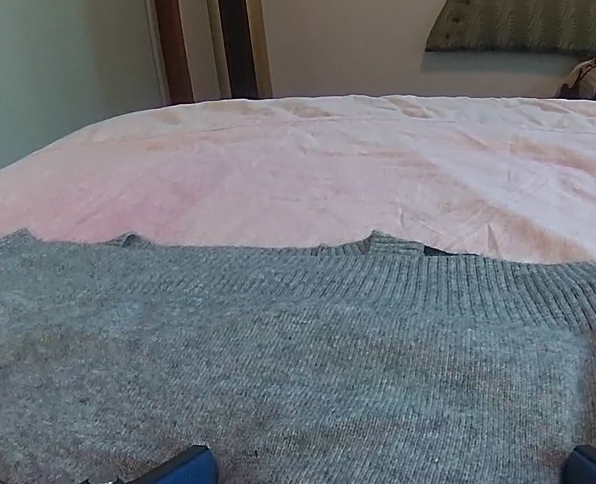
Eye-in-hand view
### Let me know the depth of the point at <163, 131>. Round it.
63 centimeters

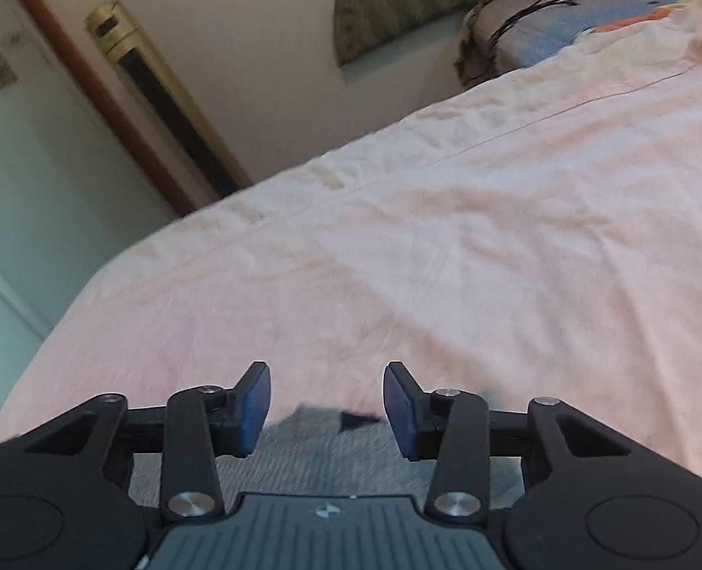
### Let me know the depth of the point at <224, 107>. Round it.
130 centimeters

